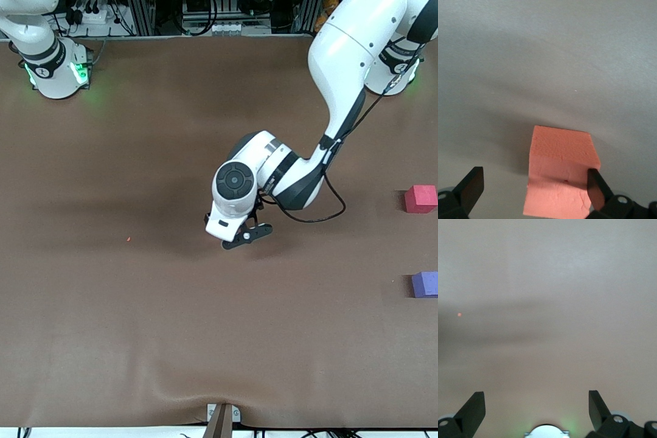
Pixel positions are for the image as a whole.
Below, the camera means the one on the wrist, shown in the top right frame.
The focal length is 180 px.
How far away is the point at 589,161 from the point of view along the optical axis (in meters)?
0.14

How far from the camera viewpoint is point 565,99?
7.01 inches

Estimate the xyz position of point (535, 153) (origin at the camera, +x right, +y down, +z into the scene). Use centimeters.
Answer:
(-0.9, 3.5, 14.1)

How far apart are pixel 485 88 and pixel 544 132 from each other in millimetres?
76

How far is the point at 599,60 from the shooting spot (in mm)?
165

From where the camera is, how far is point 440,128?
19.9 cm

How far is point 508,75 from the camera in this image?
0.18 m

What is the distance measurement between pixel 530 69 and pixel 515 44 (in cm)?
2.8

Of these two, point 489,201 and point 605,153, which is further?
point 489,201

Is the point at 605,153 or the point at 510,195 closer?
the point at 605,153

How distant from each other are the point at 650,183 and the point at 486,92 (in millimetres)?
206

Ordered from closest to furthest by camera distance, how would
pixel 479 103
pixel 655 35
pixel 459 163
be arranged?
1. pixel 655 35
2. pixel 479 103
3. pixel 459 163

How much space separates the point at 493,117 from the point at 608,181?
0.487ft

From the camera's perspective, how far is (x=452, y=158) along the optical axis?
0.21 meters

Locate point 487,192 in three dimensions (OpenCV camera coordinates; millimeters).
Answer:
(-75, 104, 219)

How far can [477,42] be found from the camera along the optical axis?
0.17 metres

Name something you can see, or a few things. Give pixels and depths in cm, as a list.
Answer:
- orange block [559, 175]: 14.3 cm

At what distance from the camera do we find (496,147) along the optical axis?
7.88 inches
